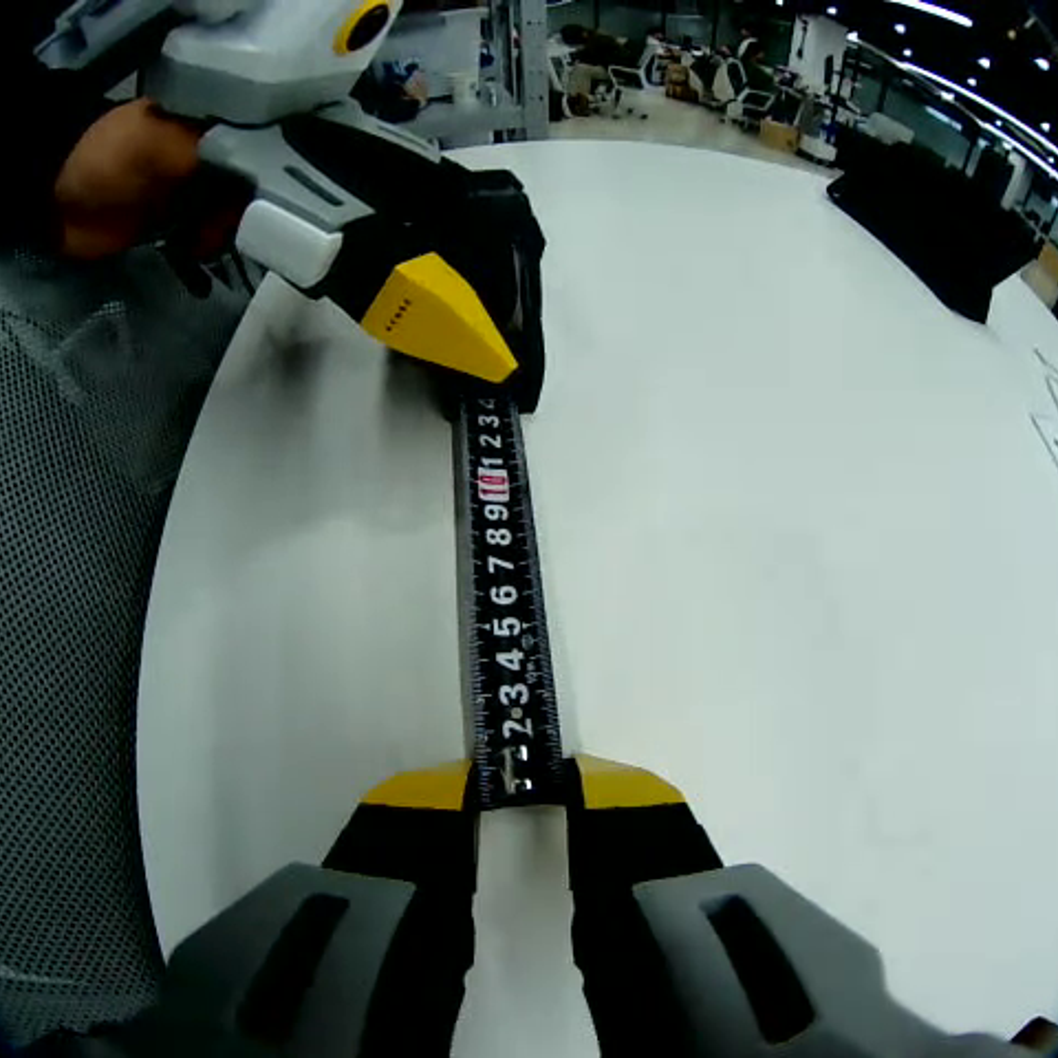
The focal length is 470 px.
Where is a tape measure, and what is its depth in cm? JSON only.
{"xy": [519, 770], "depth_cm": 11.1}
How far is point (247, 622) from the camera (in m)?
0.15
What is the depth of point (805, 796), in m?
0.11
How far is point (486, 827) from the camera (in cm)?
11.6
